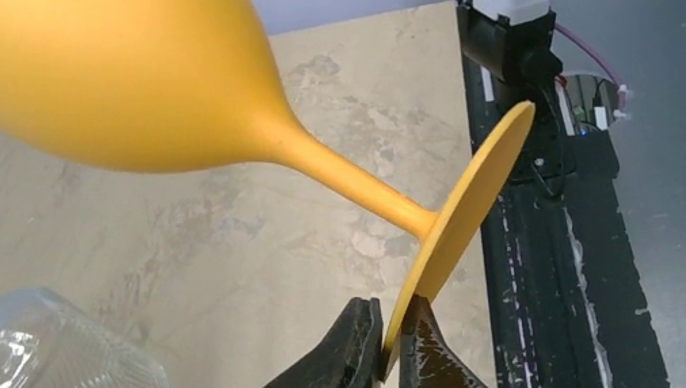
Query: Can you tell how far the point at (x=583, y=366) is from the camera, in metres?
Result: 0.446 m or so.
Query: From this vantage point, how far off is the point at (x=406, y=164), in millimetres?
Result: The point at (x=406, y=164) sits about 649 mm away.
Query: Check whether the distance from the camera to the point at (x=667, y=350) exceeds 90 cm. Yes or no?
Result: No.
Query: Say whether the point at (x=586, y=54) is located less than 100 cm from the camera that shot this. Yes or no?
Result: Yes.
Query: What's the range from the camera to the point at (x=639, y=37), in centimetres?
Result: It's about 64.8 cm away.
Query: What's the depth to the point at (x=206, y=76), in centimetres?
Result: Depth: 14.3 cm.
